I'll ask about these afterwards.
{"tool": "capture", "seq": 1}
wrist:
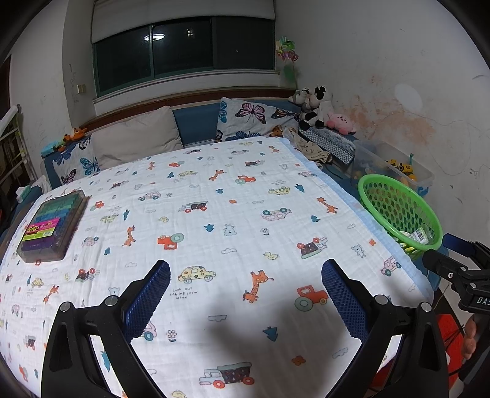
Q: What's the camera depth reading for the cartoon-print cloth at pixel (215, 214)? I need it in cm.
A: 33.2
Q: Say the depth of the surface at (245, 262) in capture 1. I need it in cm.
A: 25.3
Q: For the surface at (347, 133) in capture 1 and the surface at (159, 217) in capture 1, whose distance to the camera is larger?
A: surface at (347, 133) in capture 1
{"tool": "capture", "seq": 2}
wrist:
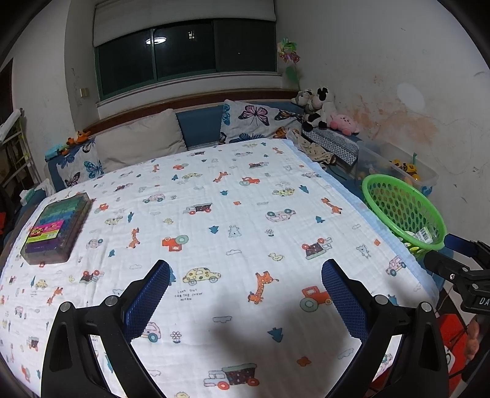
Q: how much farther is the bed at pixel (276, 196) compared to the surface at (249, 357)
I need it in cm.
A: 22.1
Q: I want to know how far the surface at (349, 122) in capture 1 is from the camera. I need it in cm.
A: 106.4
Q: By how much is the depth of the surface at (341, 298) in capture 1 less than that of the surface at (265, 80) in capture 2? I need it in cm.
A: 166.3
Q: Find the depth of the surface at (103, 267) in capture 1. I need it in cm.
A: 23.5
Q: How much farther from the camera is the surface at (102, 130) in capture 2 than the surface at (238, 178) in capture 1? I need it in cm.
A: 74.1
